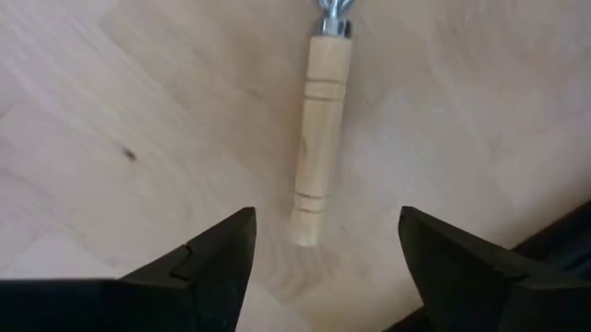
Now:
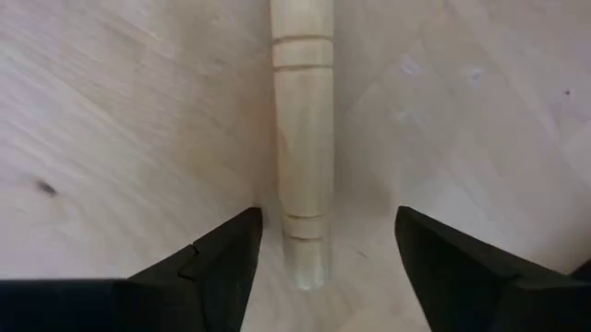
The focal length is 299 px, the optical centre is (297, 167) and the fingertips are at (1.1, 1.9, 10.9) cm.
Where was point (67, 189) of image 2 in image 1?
[144, 157]
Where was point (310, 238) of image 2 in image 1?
[312, 210]
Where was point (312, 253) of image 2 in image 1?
[312, 221]
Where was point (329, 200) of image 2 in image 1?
[329, 187]
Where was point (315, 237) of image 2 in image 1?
[315, 210]
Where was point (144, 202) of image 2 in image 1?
[197, 173]
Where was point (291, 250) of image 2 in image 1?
[297, 217]
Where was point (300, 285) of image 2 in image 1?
[299, 241]
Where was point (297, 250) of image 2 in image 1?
[301, 217]
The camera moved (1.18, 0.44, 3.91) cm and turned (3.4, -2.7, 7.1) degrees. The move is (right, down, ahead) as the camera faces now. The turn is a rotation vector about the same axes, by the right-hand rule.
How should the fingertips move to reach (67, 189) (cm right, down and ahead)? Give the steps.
Match in image 1: (144, 157)
Lens distortion: small
With the camera's turn undone = (144, 157) rotated by (-3.4, 2.7, -7.1) degrees = (162, 192)
Shift in x = 162 - 67 = 95 px
Pixels from centre = 162 - 297 = -135 px
Depth = (focal length * move right - pixels from centre * move ahead) / shift = (299 * 1.18 - (-135) * 3.91) / 95 = (352.82 - (-527.85)) / 95 = 880.67 / 95 = 9.3 cm
Right of the camera = (x - centre x) * depth / focal length = (67 - 297) * 9.3 / 299 = -7.2 cm
Down from the camera = (y - centre y) * depth / focal length = (189 - 167) * 9.3 / 299 = 0.7 cm
From the fingertips = (right, down, depth) - fingertips = (-7.2, 0.7, 9.3) - (1.1, 1.9, 10.9) = (-8.3, -1.2, -1.6) cm
Would the fingertips close on that exact spot? no
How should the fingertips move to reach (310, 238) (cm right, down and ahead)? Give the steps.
Match in image 1: (312, 210)
Lens distortion: small
With the camera's turn undone = (312, 210) rotated by (-3.4, 2.7, -7.1) degrees = (333, 225)
Shift in x = 333 - 310 = 23 px
Pixels from centre = 333 - 297 = 36 px
Depth = (focal length * move right - pixels from centre * move ahead) / shift = (299 * 1.18 - 36 * 3.91) / 23 = (352.82 - 140.76) / 23 = 212.06 / 23 = 9.2 cm
Right of the camera = (x - centre x) * depth / focal length = (310 - 297) * 9.2 / 299 = 0.4 cm
Down from the camera = (y - centre y) * depth / focal length = (238 - 167) * 9.2 / 299 = 2.2 cm
From the fingertips = (right, down, depth) - fingertips = (0.4, 2.2, 9.2) - (1.1, 1.9, 10.9) = (-0.7, 0.3, -1.7) cm
Would the fingertips close on that exact spot? yes
